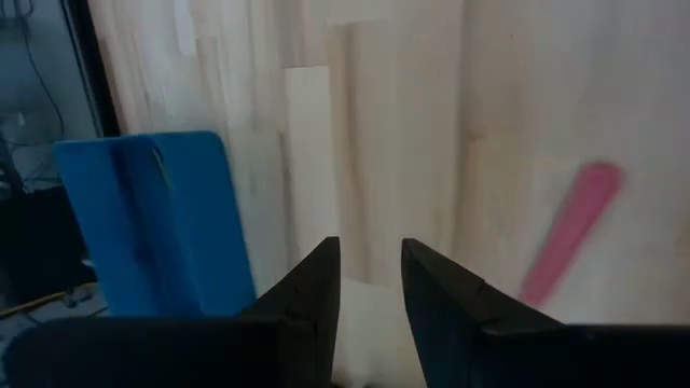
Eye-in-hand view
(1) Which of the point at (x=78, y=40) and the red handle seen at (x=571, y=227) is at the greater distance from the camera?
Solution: the point at (x=78, y=40)
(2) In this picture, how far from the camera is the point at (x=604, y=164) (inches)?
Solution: 7.6 inches
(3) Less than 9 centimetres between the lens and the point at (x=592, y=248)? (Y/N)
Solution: N
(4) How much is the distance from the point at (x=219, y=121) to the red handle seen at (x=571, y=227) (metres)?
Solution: 0.292 metres
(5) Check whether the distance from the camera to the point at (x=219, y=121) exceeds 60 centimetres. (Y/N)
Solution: N
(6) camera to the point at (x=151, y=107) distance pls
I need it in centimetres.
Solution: 36.4 centimetres
